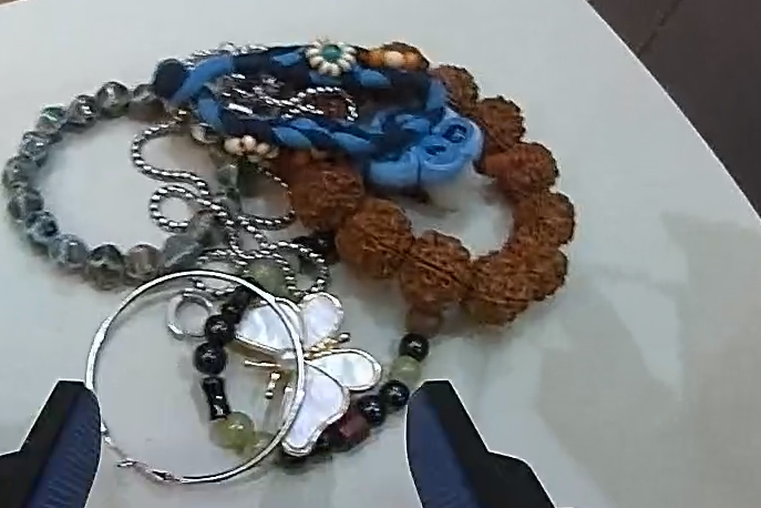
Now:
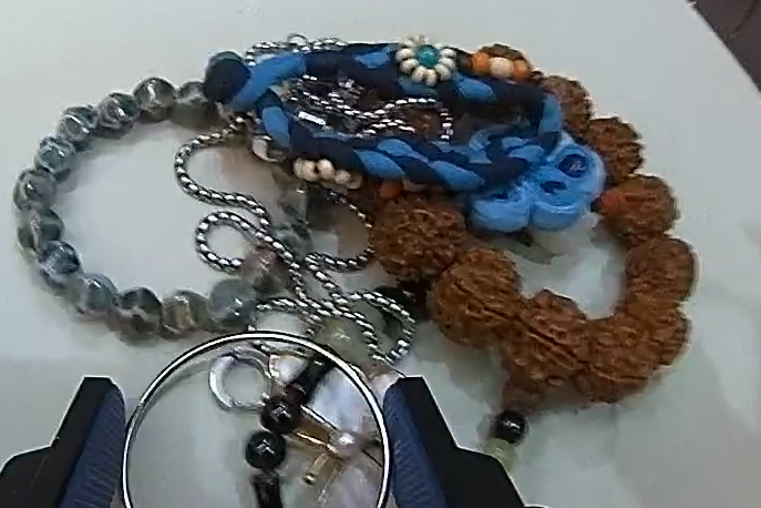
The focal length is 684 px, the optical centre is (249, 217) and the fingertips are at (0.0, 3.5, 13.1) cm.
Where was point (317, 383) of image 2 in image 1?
[246, 307]
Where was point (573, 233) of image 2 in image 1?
[460, 188]
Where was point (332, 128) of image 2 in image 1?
[256, 113]
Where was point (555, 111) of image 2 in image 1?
[440, 92]
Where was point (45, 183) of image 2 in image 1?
[28, 168]
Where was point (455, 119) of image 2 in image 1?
[359, 104]
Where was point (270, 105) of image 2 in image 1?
[205, 98]
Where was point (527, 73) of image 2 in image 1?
[417, 63]
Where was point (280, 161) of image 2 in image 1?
[214, 142]
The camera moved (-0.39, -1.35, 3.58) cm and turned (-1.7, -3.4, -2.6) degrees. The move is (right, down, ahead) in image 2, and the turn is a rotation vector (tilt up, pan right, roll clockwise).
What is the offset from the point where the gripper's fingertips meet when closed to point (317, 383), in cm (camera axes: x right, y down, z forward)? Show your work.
Match in image 1: (246, 307)
Lens distortion: small
Without the rotation = (246, 307) rotated by (1.7, 3.4, 2.6) degrees = (283, 287)
Parallax in y = 287 - 383 = -96 px
Pixels from centre = 287 - 217 = 70 px
Depth = (focal length · move down - pixels from centre · move ahead) / parallax = (684 · (-1.35) - 70 · 3.58) / (-96) = (-923.4 - 250.6) / (-96) = -1174 / (-96) = 12.2 cm
Right of the camera = (x - centre x) · depth / focal length = (317 - 249) · 12.2 / 684 = 1.2 cm
Down from the camera = (y - centre y) · depth / focal length = (383 - 217) · 12.2 / 684 = 3.0 cm
From the fingertips = (right, down, depth) - fingertips = (1.2, 3.0, 12.2) - (0.0, 3.5, 13.1) = (1.2, -0.5, -0.9) cm
Between the fingers? yes
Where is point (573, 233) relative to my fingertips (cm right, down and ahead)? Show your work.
Match in image 1: (460, 188)
Lens distortion: too large to triangulate
Estimated depth ≈ 15.0 cm
Right of the camera ≈ 7.7 cm
Down from the camera ≈ 0.4 cm
From the fingertips = (right, down, depth) - fingertips = (7.7, 0.4, 15.0) - (0.0, 3.5, 13.1) = (7.7, -3.1, 1.9) cm
Between the fingers? no
